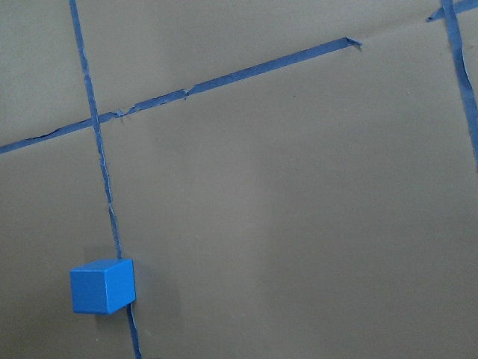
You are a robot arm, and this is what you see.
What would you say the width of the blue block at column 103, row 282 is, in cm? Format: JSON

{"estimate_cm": 6.6}

